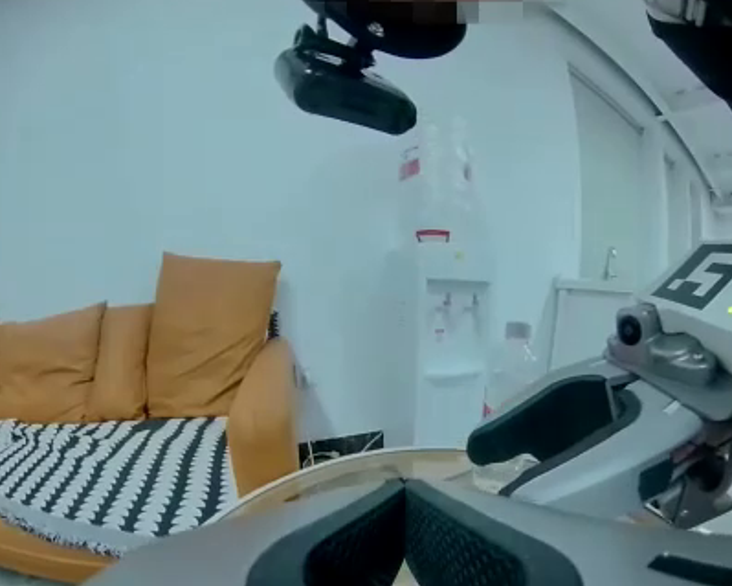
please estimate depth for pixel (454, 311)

approximately 89.2 cm

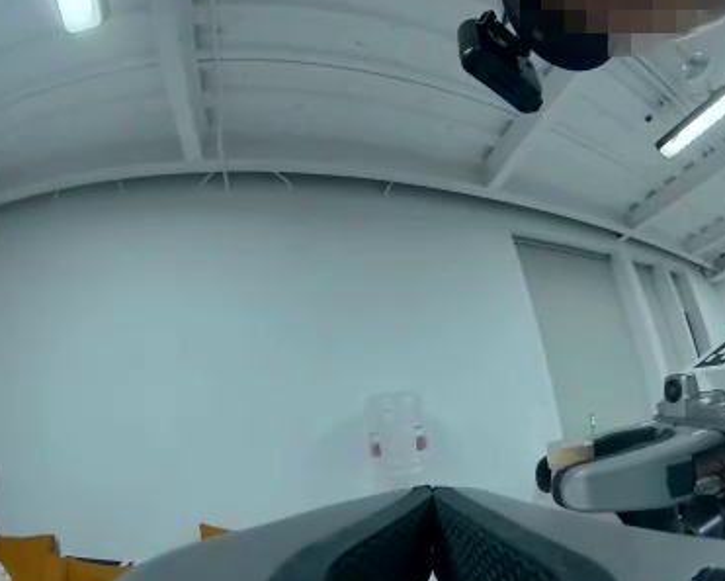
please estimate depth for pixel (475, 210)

approximately 229.1 cm

